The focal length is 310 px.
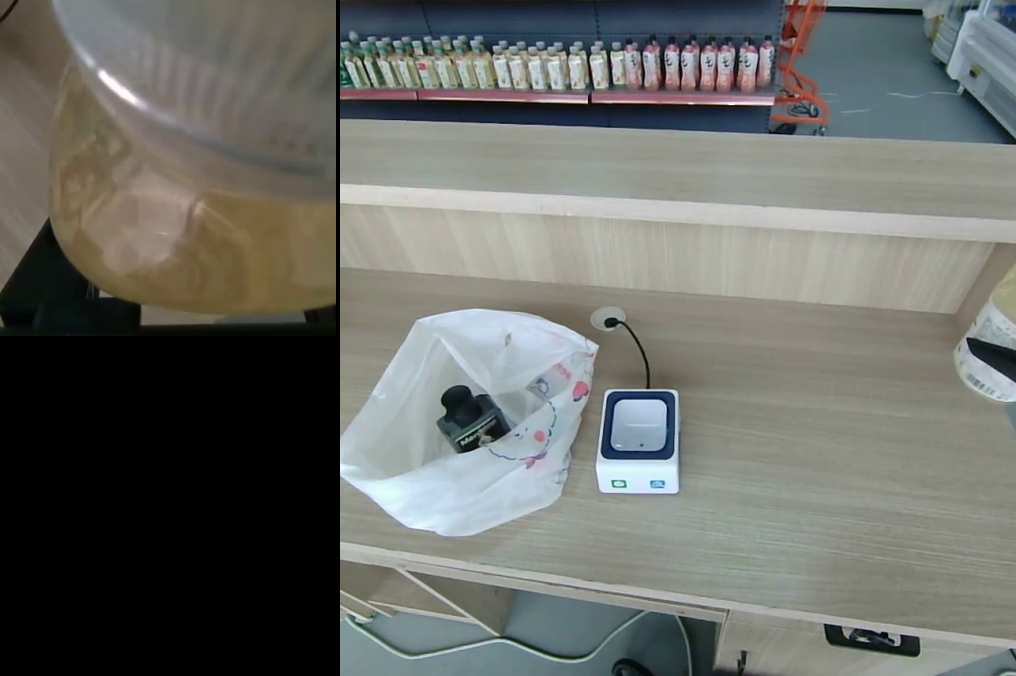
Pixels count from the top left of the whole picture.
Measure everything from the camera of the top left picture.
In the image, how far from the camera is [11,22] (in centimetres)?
44.2

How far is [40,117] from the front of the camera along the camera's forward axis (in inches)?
15.93

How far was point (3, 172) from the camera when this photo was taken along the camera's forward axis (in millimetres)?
356

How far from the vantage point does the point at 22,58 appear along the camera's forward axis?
1.404ft

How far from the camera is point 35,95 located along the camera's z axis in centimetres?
41.5

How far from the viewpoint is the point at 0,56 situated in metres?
0.413

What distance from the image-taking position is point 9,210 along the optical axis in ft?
1.126
